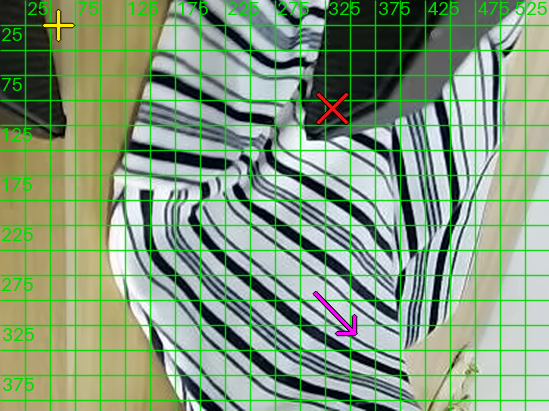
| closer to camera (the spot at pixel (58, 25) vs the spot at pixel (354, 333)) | The spot at pixel (58, 25) |
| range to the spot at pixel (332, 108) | 8.6 cm |
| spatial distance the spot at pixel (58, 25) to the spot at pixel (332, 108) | 6.6 cm |
